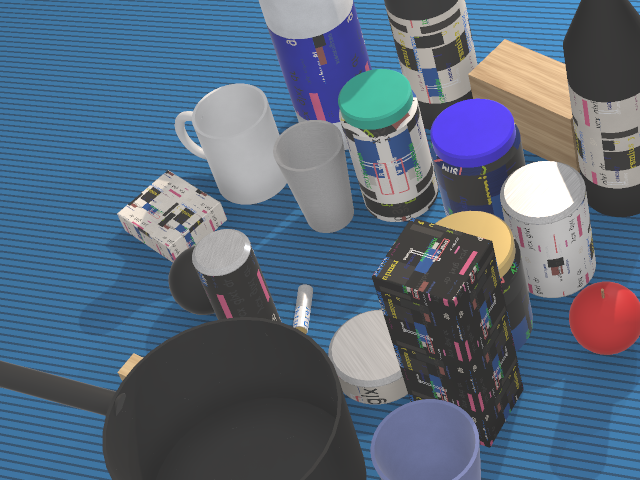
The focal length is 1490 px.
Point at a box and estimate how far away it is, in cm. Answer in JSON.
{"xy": [171, 216], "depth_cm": 148.9}
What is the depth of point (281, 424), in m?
1.320
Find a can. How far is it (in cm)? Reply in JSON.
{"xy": [233, 276], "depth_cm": 128.6}
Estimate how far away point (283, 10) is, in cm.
140.2
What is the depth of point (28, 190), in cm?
160.4
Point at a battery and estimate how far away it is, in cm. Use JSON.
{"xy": [303, 308], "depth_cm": 139.0}
